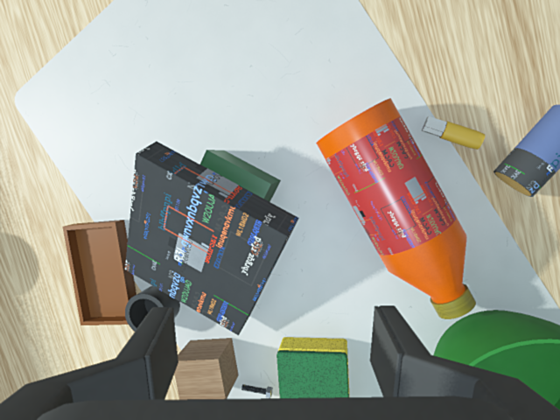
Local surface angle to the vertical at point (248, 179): 90°
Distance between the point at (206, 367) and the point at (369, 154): 232 mm
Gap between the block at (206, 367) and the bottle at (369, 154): 166 mm
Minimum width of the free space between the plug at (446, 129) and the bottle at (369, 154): 19 mm
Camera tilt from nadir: 13°
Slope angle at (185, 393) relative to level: 0°
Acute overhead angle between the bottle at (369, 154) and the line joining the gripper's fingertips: 60°
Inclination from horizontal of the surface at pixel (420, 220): 11°
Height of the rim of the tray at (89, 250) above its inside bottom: 11 mm
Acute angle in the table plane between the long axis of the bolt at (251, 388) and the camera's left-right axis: 4°
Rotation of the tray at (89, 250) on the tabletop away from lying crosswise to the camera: 84°
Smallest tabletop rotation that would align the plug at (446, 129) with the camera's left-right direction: 19°
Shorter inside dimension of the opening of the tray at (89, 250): 50 mm
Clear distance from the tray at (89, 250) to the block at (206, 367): 57 mm
